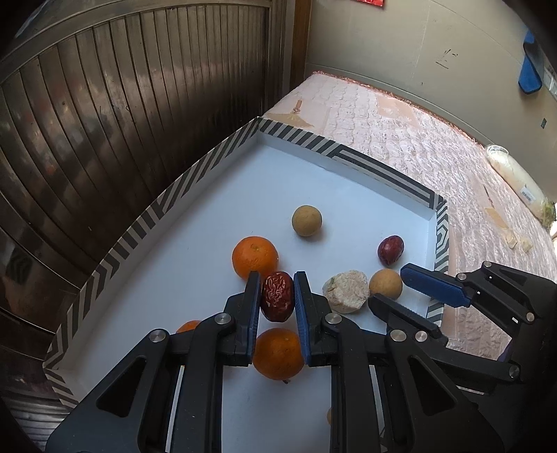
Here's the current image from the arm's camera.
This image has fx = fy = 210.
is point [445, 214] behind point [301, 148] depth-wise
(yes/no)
No
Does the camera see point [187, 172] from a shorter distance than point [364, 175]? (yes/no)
Yes
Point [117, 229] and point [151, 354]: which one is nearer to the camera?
Point [151, 354]
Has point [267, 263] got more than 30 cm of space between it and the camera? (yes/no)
No
